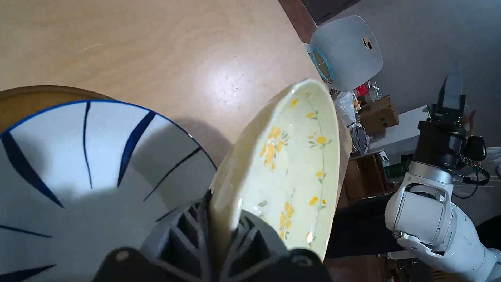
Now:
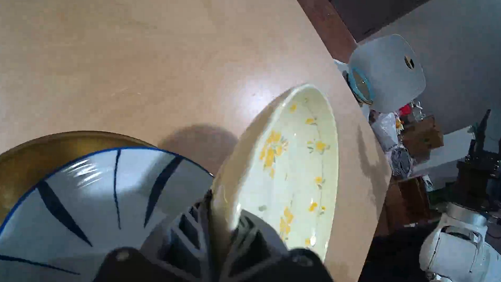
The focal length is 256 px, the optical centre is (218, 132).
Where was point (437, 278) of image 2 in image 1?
[404, 237]
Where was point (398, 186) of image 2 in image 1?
[356, 162]
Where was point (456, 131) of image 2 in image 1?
[411, 110]
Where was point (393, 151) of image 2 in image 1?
[351, 130]
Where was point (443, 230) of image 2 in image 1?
[407, 189]
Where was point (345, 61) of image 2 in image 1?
[307, 41]
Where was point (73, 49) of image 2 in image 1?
[35, 4]
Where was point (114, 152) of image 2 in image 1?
[84, 104]
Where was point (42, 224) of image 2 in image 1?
[8, 183]
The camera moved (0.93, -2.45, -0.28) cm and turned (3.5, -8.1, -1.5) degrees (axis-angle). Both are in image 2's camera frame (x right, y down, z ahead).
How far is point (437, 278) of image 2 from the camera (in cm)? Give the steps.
Same point in image 1: (404, 237)
Lens distortion: too large to triangulate
Estimated depth ≈ 33.1 cm
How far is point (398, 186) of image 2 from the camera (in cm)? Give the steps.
Same point in image 1: (356, 162)
Lens distortion: too large to triangulate
Estimated depth ≈ 227.2 cm
